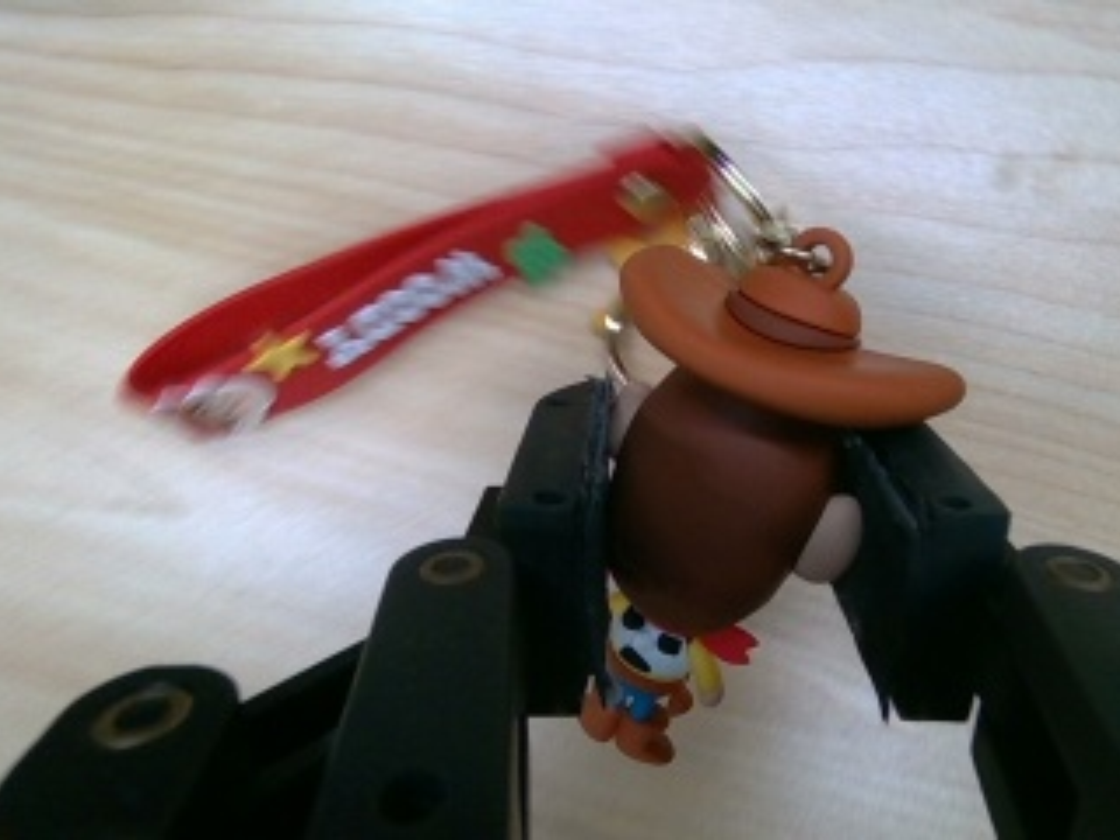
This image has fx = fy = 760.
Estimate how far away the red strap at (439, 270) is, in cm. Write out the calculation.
True size ≈ 10.7 cm
Opposite edges: (150, 403), (701, 152)
Size in pixels = √((701 - 150)² + (403 - 152)²) = 605 px
Distance from the camera = focal length × true size / size in pixels = 760 × 10.7 / 605 = 13.4 cm
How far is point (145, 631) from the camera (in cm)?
14.9
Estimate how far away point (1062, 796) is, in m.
0.062
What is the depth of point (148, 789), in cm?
5.0
